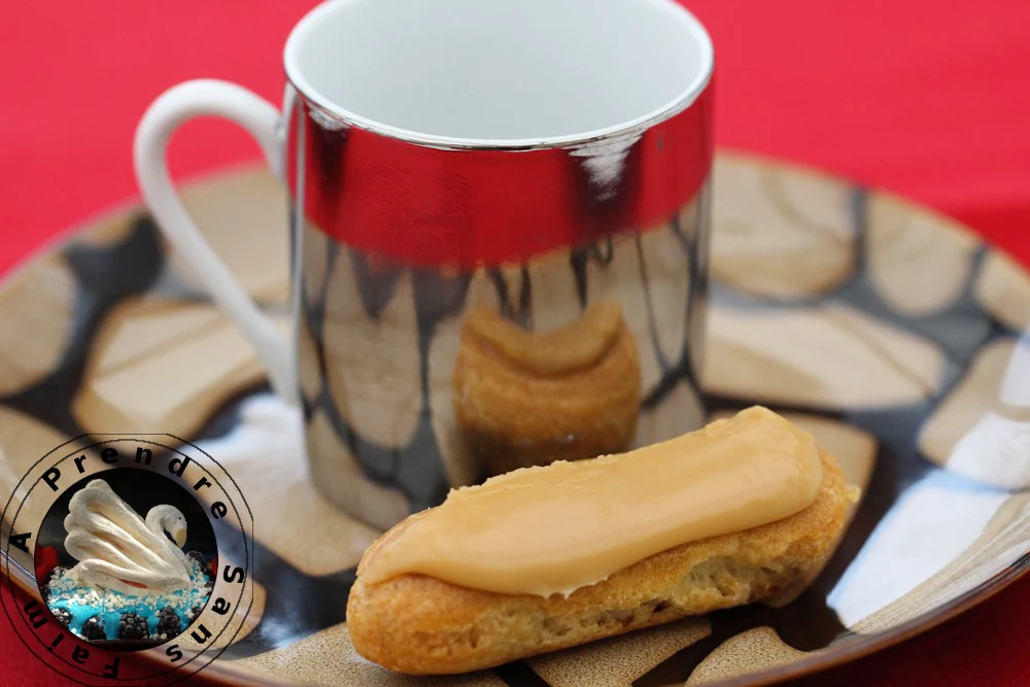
<question>Before I pick it up, is the mug handle at (185, 228) wider than 1 cm? Answer yes or no.</question>
<answer>Yes.</answer>
<question>what length is the eclair at (603, 547)
Round it.</question>
<answer>It measures roughly 7 cm.</answer>
<question>How long is the mug handle at (185, 228) please? Round it.</question>
<answer>I'd guess 5 cm.</answer>
<question>the eclair at (603, 547) how wide
Round it.</question>
<answer>Just about 2 cm.</answer>
